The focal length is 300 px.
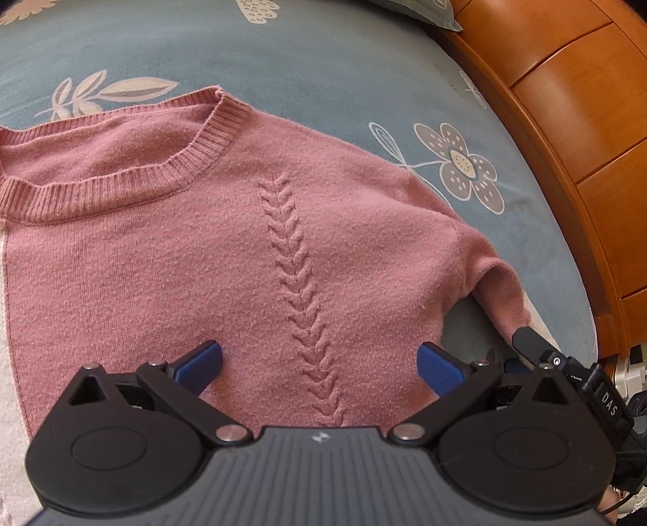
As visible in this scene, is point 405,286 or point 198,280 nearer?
point 198,280

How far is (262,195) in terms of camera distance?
0.601ft

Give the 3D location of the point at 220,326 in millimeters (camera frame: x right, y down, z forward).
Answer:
(-51, 27, 147)

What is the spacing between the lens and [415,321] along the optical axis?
0.182 meters

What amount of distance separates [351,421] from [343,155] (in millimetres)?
189

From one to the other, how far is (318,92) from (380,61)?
0.184 m

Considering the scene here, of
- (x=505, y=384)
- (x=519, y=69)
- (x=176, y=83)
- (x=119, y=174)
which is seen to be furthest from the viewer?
(x=519, y=69)

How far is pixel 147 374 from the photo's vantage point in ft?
0.269

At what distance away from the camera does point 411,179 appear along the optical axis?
0.796 ft

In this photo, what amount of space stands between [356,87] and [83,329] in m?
0.340

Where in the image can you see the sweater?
(243, 259)

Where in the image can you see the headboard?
(586, 121)

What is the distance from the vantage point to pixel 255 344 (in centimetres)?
15.1

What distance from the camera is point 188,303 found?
144mm

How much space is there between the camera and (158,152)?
0.534 ft

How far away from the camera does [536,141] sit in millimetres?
461

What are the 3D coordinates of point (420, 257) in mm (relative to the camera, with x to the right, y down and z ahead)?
(65, -10, 189)

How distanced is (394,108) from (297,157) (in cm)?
19.2

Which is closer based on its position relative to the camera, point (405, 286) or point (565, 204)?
point (405, 286)
